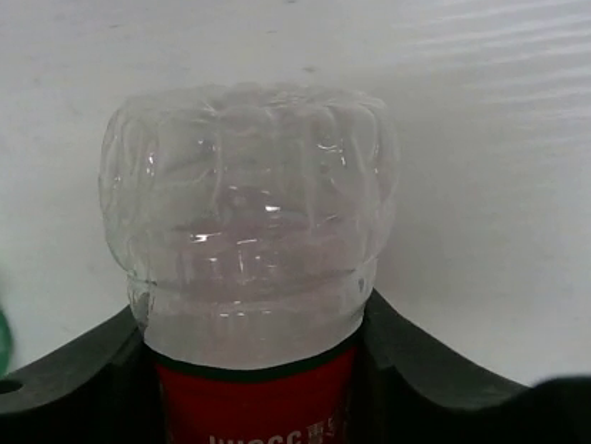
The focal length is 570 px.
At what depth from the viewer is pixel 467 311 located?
0.16 metres

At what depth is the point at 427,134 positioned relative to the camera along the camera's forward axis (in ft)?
0.49

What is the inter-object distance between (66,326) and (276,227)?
0.12 metres

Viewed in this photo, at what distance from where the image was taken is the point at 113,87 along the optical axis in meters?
0.16

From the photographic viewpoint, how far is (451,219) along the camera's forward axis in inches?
6.10

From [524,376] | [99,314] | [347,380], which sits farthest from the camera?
[99,314]

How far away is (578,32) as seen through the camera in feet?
0.43

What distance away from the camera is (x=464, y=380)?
7.6 centimetres

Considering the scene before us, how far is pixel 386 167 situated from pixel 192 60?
61 mm

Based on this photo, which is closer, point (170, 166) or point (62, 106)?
point (170, 166)

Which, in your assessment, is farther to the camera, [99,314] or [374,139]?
[99,314]

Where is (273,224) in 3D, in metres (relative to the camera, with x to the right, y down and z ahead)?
(-0.004, 0.000, 0.108)

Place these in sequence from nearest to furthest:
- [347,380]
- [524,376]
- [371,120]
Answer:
1. [347,380]
2. [371,120]
3. [524,376]

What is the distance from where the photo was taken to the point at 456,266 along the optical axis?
0.523ft

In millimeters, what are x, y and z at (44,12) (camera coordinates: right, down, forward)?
(-72, -61, 159)

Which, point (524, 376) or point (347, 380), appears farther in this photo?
point (524, 376)

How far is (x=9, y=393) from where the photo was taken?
72mm

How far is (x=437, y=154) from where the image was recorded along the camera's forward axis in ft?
0.49

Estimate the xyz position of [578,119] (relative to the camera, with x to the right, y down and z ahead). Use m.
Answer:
(0.070, -0.025, 0.139)

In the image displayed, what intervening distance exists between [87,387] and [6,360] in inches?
6.09

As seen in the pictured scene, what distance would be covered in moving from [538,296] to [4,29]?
0.17 m

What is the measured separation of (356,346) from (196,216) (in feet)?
0.13

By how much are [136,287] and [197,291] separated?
0.02 meters
